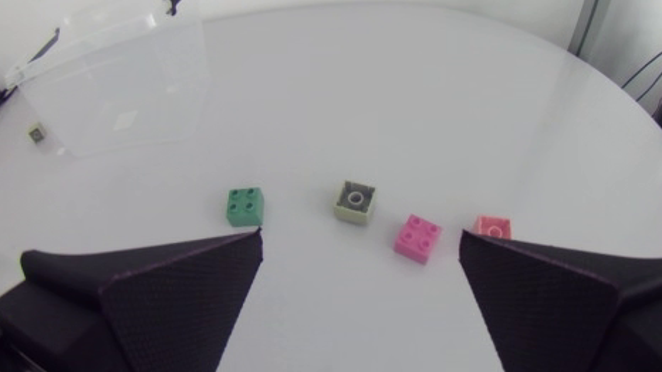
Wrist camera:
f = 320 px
If the image were rotated a full 360 degrees, which side would the container at pixel x=114, y=81 be on, left or right?

Left

If the photo were rotated 180 degrees, which side would the container at pixel x=114, y=81 end up on, right or left?

Right

